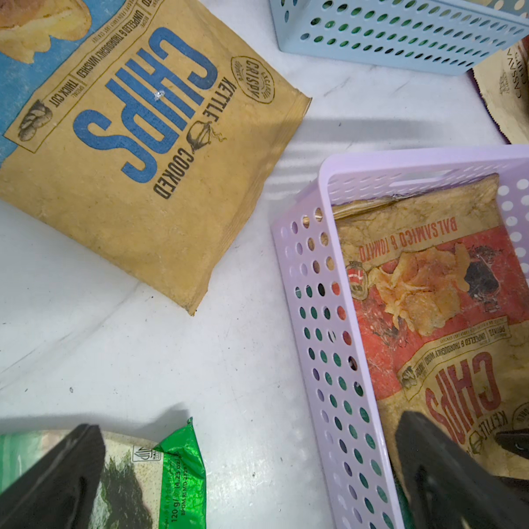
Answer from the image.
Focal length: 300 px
**Question:** By how much should the gripper move forward to bring its tips level with the blue basket at (425, 35), in inches? Roughly is fine.
**Answer:** 11 in

**Question:** do i go right to grab the blue-label CHIPS bag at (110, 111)? Reply YES or NO.
**Answer:** NO

**Question:** Find the left/right offset of the lilac basket at (372, 175) relative to the tips of the gripper. In inches, please. Roughly is fine.
**Answer:** 4 in to the right

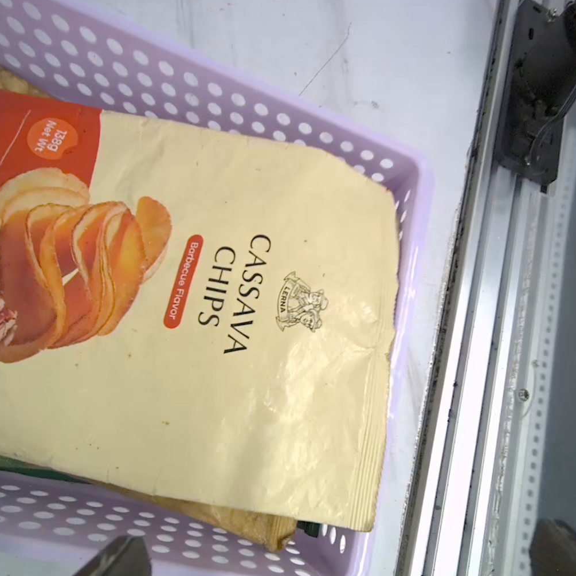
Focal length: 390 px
**Question:** do i go right to grab the lilac basket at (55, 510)? Reply YES or NO.
**Answer:** NO

